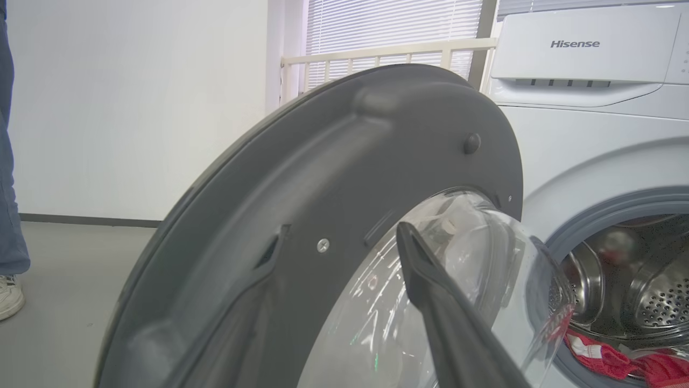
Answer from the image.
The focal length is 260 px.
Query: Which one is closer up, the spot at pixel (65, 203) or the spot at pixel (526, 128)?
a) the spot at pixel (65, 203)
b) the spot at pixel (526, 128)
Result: b) the spot at pixel (526, 128)
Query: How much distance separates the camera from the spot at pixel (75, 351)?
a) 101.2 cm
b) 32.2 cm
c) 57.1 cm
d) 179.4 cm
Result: c) 57.1 cm
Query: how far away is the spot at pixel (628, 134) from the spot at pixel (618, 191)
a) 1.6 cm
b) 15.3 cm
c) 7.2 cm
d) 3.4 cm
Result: c) 7.2 cm
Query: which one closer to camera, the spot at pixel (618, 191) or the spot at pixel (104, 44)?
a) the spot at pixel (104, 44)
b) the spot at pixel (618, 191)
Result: b) the spot at pixel (618, 191)
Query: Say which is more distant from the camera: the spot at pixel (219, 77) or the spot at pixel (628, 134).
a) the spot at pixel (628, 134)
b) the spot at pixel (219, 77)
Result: b) the spot at pixel (219, 77)
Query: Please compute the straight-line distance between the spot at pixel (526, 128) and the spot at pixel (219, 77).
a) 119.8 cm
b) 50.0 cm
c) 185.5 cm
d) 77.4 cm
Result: a) 119.8 cm
